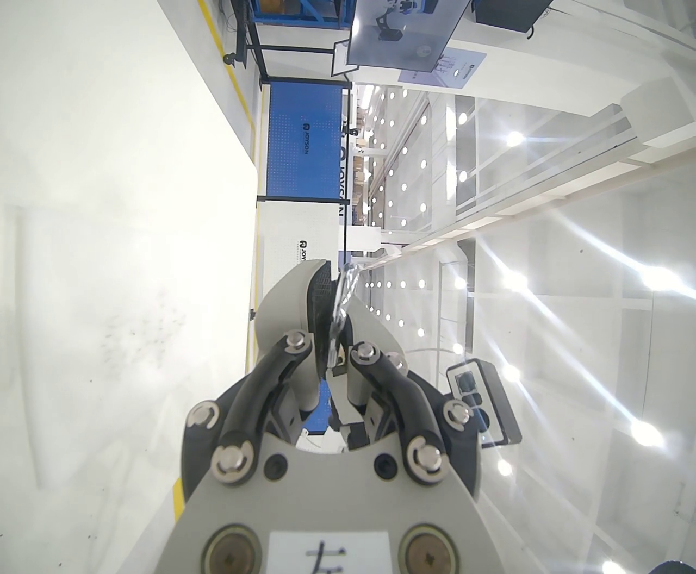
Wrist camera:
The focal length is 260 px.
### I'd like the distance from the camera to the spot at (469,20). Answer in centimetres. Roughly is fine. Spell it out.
Two hundred forty-one centimetres

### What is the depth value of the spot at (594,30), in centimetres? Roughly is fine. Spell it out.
Two hundred forty-one centimetres

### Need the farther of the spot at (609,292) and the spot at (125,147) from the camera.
The spot at (609,292)

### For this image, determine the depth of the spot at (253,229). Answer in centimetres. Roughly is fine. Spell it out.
Sixty-nine centimetres

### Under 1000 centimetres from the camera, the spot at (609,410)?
Yes

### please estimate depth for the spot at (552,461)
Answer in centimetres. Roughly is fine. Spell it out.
Five hundred one centimetres

